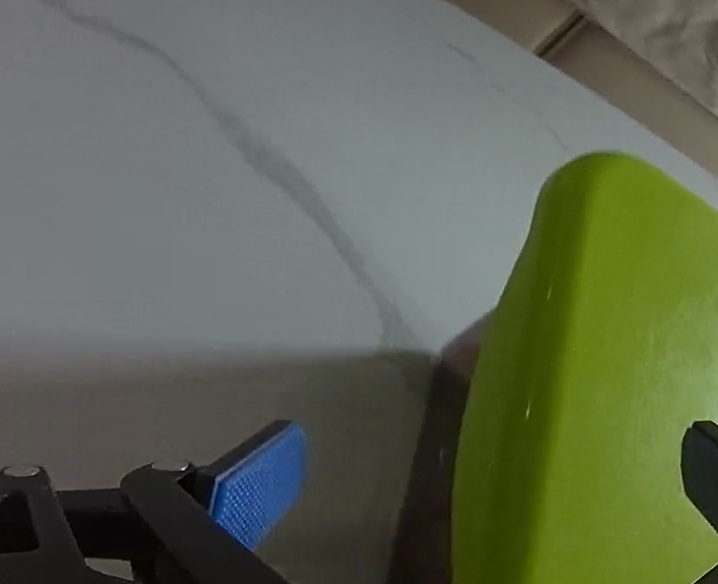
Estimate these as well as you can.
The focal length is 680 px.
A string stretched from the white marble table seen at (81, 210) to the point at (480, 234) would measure 22.5 centimeters.
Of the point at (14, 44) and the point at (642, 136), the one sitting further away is the point at (642, 136).
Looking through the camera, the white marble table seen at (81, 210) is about 29.3 centimeters away.
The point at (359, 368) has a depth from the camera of 32.7 centimeters.
